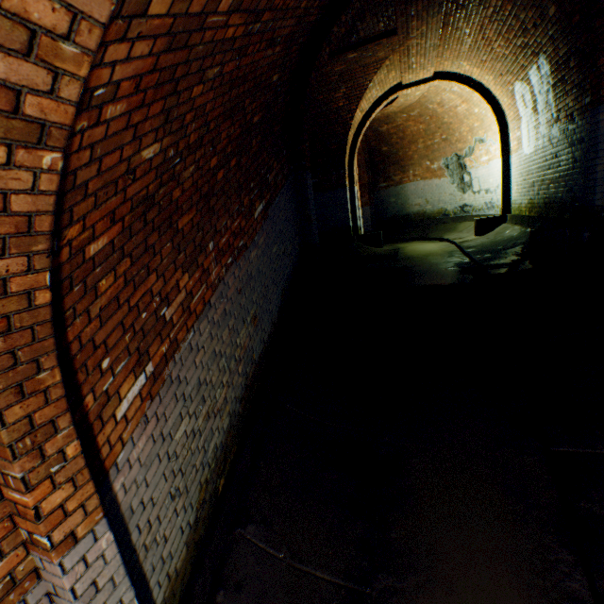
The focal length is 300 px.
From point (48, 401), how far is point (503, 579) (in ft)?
11.8

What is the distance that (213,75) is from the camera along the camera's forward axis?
2264 millimetres

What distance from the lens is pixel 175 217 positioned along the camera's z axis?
2.50 m

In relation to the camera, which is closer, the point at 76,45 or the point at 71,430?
the point at 76,45

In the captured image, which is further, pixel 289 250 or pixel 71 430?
pixel 289 250

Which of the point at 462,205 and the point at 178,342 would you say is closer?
the point at 178,342

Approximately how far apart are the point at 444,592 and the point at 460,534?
18.2 inches

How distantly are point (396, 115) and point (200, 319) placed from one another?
475 inches

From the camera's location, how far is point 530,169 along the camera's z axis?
700 centimetres

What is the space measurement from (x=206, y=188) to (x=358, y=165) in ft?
39.1

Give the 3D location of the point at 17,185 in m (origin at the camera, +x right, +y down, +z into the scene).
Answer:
(-0.96, -0.39, 1.02)

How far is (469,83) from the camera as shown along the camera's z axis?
26.9 ft

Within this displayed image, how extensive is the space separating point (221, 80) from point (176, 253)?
56.8 inches

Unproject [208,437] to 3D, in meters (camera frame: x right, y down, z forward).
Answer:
(-0.92, 1.32, 2.95)

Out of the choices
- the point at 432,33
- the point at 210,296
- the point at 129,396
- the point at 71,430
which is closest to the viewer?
the point at 71,430

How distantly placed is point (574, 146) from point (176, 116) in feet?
20.9

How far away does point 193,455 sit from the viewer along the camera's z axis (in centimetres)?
276

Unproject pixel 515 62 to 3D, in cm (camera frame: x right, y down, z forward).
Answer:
(445, -498, 629)

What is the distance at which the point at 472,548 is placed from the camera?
271 cm

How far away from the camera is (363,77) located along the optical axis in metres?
7.66

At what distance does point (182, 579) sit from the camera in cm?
256

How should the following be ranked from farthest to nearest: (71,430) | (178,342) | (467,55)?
(467,55)
(178,342)
(71,430)

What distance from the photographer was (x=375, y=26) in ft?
18.9
